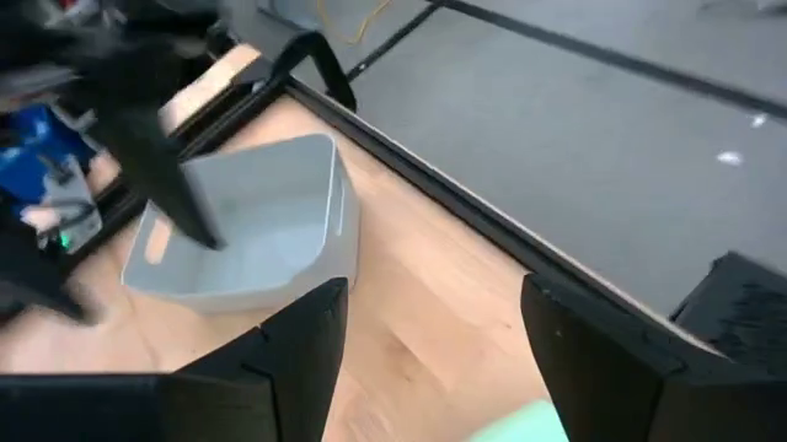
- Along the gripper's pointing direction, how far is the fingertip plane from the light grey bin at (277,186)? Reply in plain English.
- Projected onto the approach axis, the distance from the fingertips to the light grey bin at (277,186) comes to 308 millimeters.
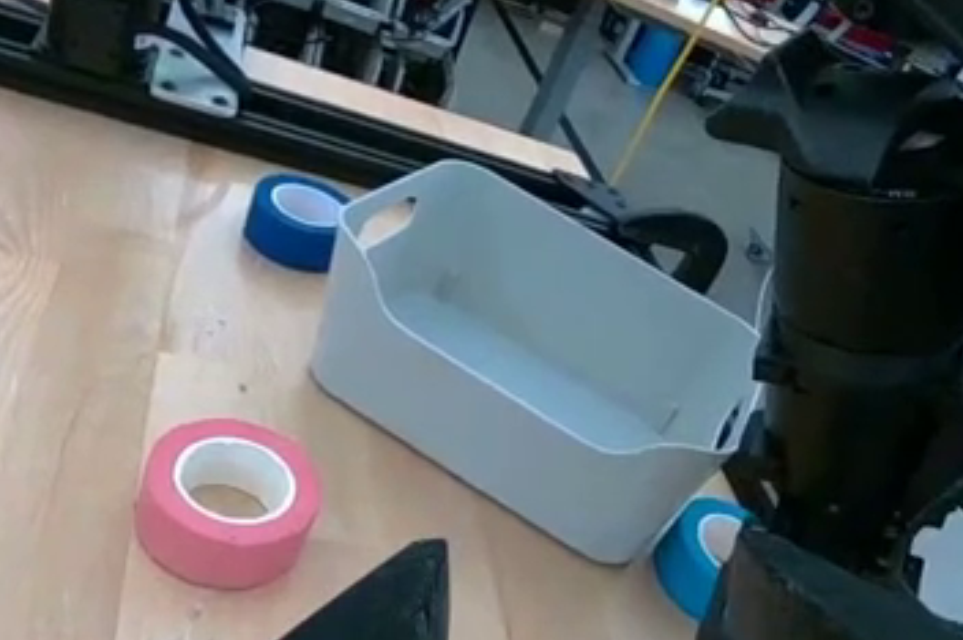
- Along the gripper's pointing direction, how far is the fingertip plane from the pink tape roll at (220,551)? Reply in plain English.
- Projected onto the approach axis, the distance from the fingertips to the pink tape roll at (220,551) comes to 167 millimeters.
